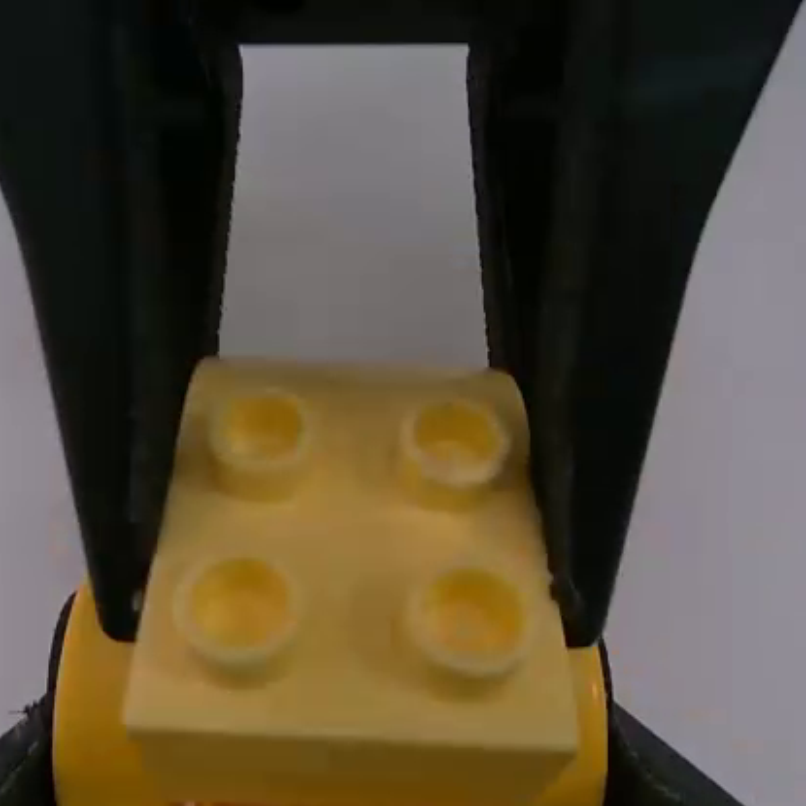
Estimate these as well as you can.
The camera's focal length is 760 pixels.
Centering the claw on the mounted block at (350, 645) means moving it 0 cm to the right and 3 cm up.
